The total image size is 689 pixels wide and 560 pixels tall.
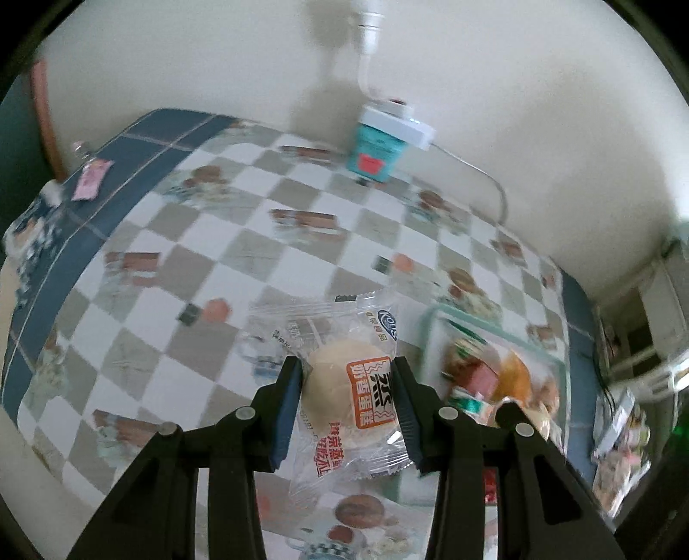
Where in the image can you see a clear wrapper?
[349,403]

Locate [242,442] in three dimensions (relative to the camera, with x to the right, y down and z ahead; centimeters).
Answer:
(-2.8, 4.1, 6.2)

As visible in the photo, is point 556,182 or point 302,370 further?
point 556,182

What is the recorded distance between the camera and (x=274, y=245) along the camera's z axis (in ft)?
1.04

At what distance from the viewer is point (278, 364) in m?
0.25

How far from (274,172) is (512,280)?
0.45m

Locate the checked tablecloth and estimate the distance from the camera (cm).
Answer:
(207, 276), 27.3 cm

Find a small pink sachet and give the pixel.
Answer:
(91, 180)

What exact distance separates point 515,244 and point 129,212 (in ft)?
2.28

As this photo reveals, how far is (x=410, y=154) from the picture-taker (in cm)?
43.5

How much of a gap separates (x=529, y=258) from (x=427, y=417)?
0.55 meters

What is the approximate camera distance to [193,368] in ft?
0.74

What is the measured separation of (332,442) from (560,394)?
0.43m

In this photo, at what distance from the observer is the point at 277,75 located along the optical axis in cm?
35.4

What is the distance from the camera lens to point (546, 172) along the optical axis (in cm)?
35.2

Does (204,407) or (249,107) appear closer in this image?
(204,407)

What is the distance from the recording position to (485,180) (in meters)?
0.42

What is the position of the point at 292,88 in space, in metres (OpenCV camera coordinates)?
(-0.095, -0.387, 0.375)

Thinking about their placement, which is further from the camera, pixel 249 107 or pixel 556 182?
pixel 249 107

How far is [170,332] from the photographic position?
233 millimetres
